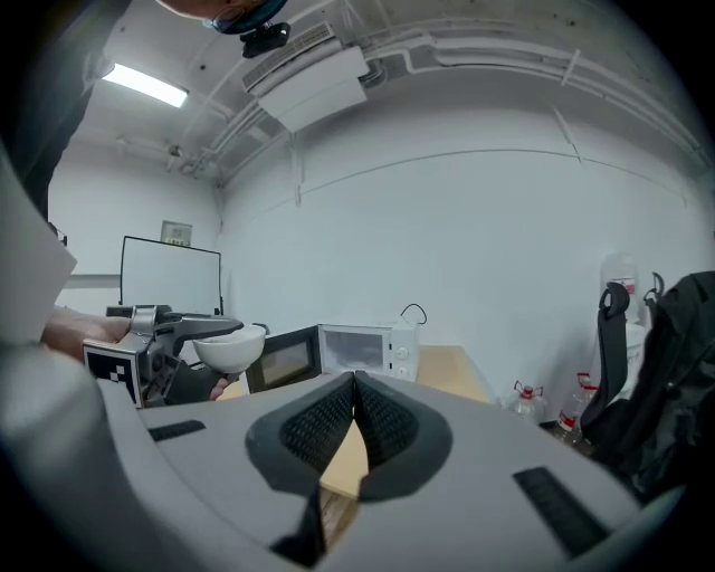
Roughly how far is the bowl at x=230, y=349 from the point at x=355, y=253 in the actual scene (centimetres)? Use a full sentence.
The estimated distance from the point at x=355, y=253 to the bowl at x=230, y=349 is 112.4cm.
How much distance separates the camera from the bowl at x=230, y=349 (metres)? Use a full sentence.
Seen from the camera, the bowl at x=230, y=349 lies at a depth of 0.160m.
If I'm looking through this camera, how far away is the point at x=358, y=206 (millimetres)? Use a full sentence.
The distance from the camera to the point at x=358, y=206 is 1224mm.
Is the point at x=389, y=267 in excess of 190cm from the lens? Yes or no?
No
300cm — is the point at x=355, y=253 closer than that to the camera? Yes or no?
Yes
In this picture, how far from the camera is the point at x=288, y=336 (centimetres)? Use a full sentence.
From the viewpoint of this photo, the point at x=288, y=336 is 57.9cm away.
